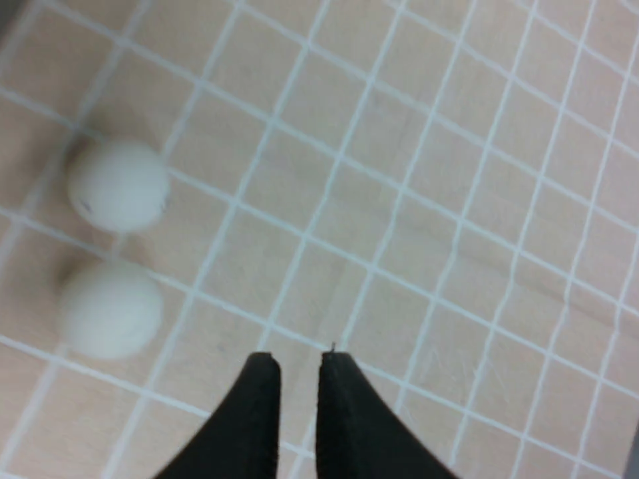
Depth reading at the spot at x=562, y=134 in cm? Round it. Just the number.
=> 36
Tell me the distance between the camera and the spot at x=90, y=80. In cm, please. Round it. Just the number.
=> 26
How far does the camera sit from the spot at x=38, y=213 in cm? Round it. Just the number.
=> 24
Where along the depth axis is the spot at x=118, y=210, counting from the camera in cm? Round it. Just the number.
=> 22
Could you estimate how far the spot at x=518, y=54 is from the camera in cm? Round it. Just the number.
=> 36
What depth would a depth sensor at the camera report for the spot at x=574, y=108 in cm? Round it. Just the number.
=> 36
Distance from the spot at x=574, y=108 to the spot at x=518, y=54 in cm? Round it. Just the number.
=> 5
